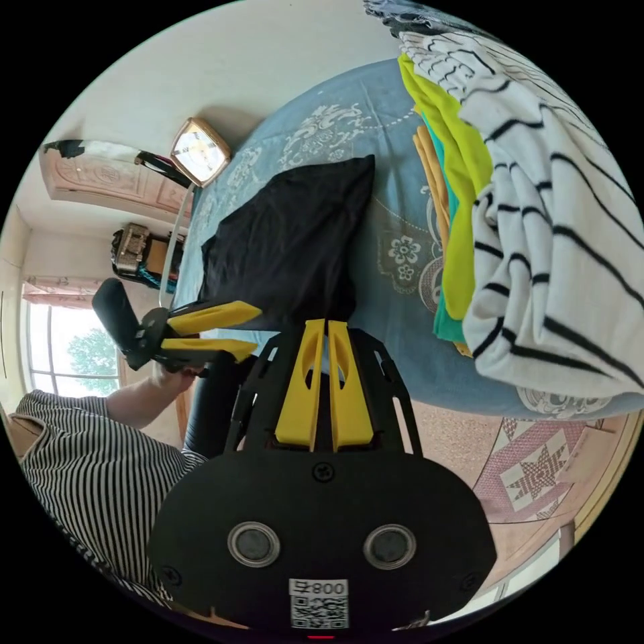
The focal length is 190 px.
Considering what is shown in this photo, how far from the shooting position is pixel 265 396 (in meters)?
0.071

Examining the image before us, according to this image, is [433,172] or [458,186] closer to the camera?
[458,186]

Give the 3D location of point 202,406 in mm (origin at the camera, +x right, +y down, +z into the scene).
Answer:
(-328, 211, 418)

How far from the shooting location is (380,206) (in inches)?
9.33

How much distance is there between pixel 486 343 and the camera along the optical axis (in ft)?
0.173

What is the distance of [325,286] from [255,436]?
0.229 meters

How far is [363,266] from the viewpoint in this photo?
0.806 ft

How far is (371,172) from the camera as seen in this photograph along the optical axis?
0.764ft

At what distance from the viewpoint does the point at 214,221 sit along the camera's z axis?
2.175ft

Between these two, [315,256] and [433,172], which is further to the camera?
[315,256]

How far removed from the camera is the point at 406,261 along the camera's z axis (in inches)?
8.37

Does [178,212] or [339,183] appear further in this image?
[178,212]

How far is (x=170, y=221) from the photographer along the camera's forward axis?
153.0 cm

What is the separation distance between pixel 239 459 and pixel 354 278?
0.242 metres

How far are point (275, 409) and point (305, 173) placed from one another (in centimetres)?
43.6

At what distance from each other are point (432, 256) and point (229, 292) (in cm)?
45.6

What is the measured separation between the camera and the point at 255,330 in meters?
0.363

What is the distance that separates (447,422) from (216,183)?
167.0 cm

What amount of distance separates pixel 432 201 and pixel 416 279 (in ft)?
0.380

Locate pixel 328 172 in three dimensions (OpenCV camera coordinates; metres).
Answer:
(0.006, -0.293, 0.284)

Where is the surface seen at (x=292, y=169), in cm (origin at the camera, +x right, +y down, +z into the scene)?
(-7.4, -35.8, 33.4)

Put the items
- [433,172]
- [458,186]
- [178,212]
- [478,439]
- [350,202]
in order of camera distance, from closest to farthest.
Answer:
[458,186] → [433,172] → [350,202] → [478,439] → [178,212]

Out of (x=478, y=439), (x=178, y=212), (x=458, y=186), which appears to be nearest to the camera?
(x=458, y=186)
